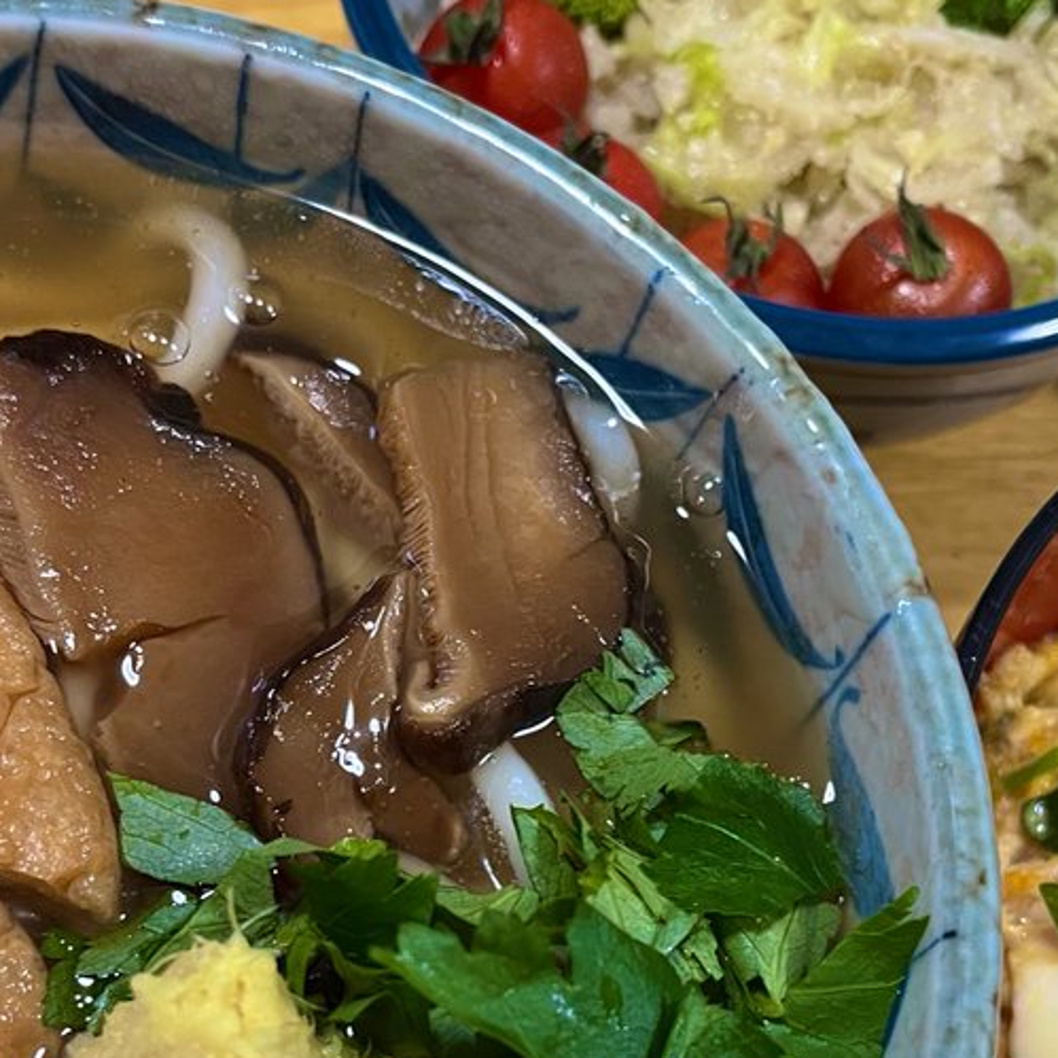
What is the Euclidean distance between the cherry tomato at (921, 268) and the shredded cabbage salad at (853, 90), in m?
0.045 meters
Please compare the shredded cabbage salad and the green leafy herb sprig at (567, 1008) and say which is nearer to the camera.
The green leafy herb sprig
